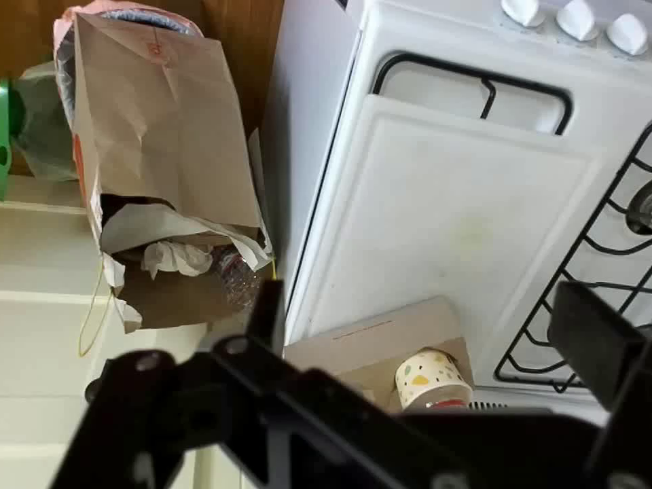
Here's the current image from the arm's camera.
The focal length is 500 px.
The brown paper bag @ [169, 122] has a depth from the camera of 67.5 cm.
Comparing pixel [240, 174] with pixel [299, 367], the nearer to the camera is pixel [299, 367].
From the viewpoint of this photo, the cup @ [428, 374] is 55.8 cm away.
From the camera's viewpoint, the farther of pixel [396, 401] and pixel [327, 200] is pixel [396, 401].
